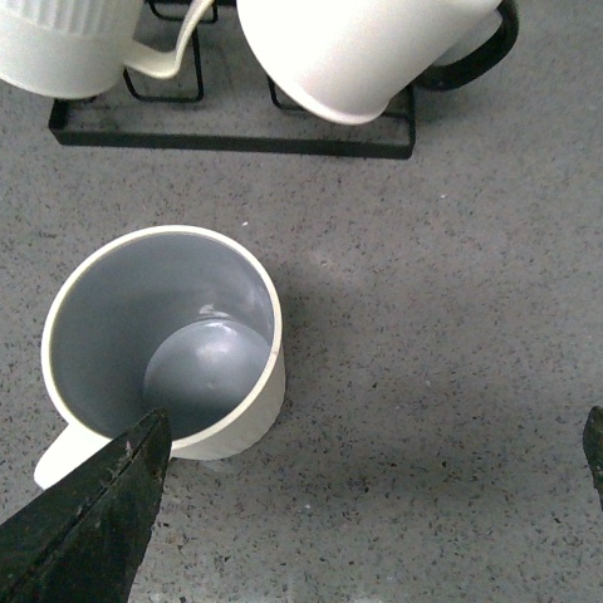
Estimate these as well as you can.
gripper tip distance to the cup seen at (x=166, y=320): 178 millimetres
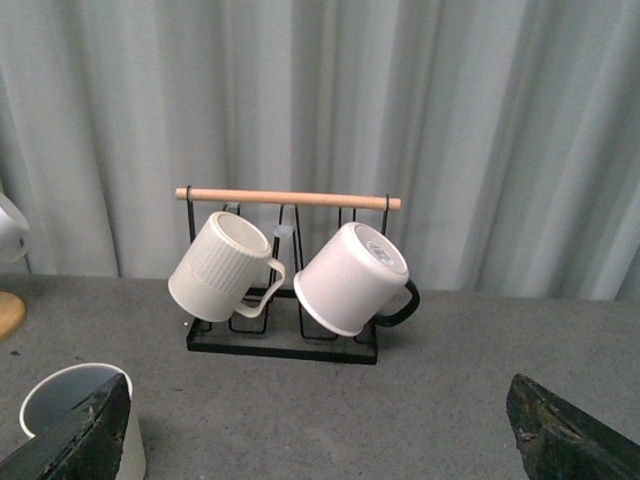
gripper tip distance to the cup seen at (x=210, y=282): 383 millimetres
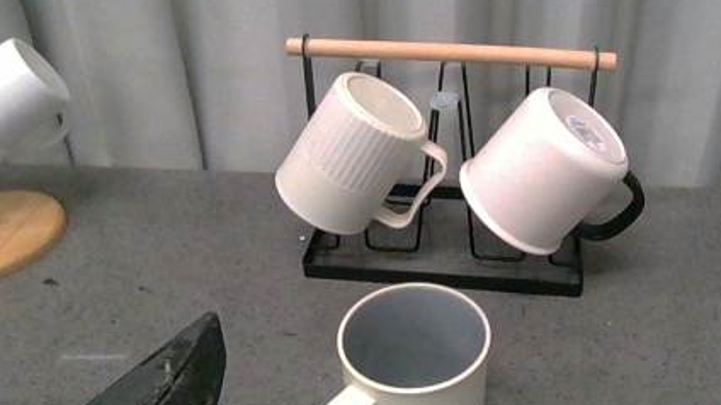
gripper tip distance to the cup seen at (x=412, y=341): 330 millimetres
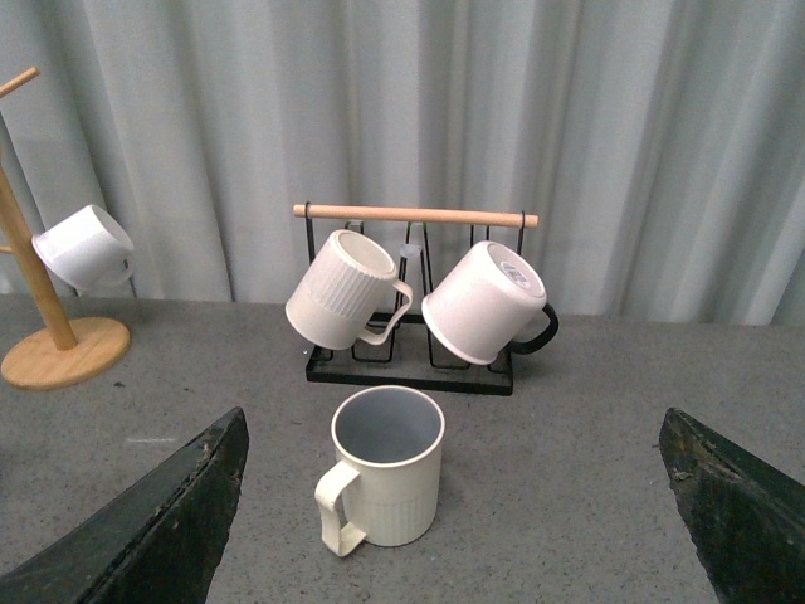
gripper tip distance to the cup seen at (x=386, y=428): 330 millimetres
